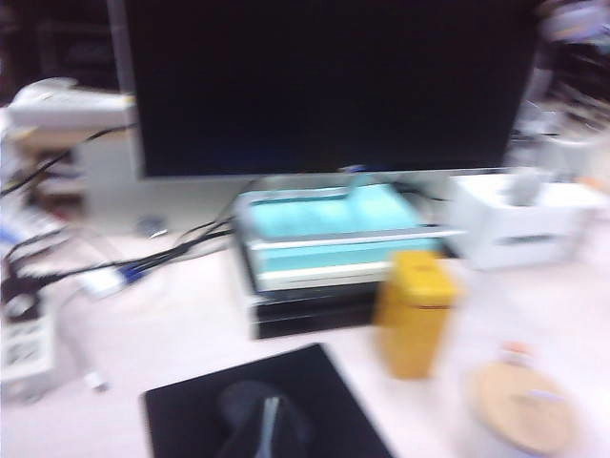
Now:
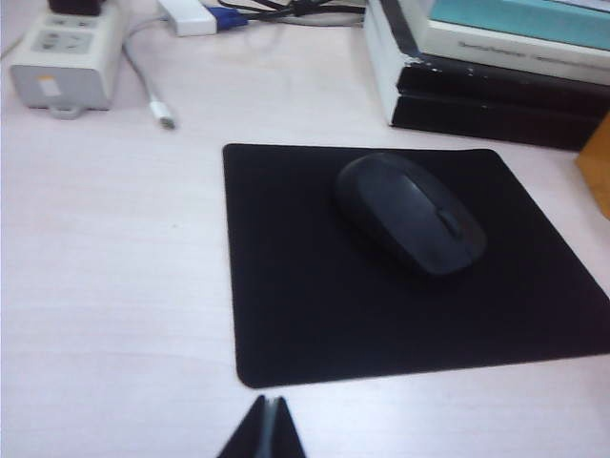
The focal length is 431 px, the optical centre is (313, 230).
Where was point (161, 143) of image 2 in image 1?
[98, 405]
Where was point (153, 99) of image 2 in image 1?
[88, 372]
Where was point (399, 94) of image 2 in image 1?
[252, 322]
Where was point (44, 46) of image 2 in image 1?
[11, 360]
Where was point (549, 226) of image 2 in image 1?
[351, 396]
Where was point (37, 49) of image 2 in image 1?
[7, 364]
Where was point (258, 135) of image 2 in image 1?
[163, 376]
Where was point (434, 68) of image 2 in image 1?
[270, 302]
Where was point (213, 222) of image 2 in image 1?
out of view
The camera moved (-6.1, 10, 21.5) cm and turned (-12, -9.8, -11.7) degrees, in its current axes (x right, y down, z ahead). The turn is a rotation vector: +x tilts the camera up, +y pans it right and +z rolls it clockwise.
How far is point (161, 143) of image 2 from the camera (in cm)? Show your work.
Match in image 1: (98, 405)
Lens distortion: small
Without the rotation = (98, 405) rotated by (12, 9.8, 11.7) degrees = (173, 265)
Parallax in y = 265 − 143 = 122 px
Pixels from centre = 265 − 230 = 35 px
Depth = (focal length × move down − pixels from centre × move ahead) ÷ parallax = (431 × 10 − 35 × 21.5) ÷ 122 = (4310 − 752.5) ÷ 122 = 3557.5 ÷ 122 = 29.2 cm
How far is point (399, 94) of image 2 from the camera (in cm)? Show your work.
Match in image 1: (252, 322)
Lens distortion: small
Without the rotation = (252, 322) rotated by (12, 9.8, 11.7) degrees = (319, 224)
Parallax in y = 224 − 94 = 130 px
Pixels from centre = 224 − 230 = -6 px
Depth = (focal length × move down − pixels from centre × move ahead) ÷ parallax = (431 × 10 − (-6) × 21.5) ÷ 130 = (4310 − (-129)) ÷ 130 = 4439 ÷ 130 = 34.1 cm
